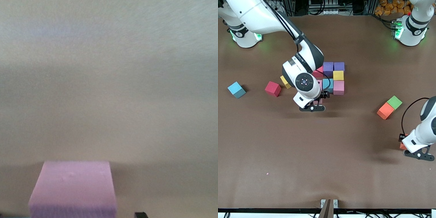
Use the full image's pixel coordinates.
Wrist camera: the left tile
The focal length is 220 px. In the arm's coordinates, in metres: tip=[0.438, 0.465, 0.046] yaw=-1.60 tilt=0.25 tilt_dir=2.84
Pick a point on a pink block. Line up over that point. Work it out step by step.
Pink block: pixel (72, 212)
Going straight down, the gripper lands at: (70, 216)
Gap right in the picture ~ 0.004 m
Gap up in the picture ~ 0.014 m
Picture right, in the arm's axes = (cos(yaw), sin(yaw)) = (cos(-1.60), sin(-1.60)) = (-0.029, -1.000)
Picture up, in the arm's axes = (-sin(yaw), cos(yaw)) = (1.000, -0.029)
Move = gap right * picture right + gap up * picture up = 0.004 * (-0.029, -1.000) + 0.014 * (1.000, -0.029) = (0.014, -0.004) m
Target = tip + move = (0.438, 0.465) + (0.014, -0.004) = (0.452, 0.461) m
Length of the move = sqrt(0.014**2 + (-0.004)**2) = 0.015 m
Lined up before the move (within 0.02 m)? 0.015 < 0.02, so yes
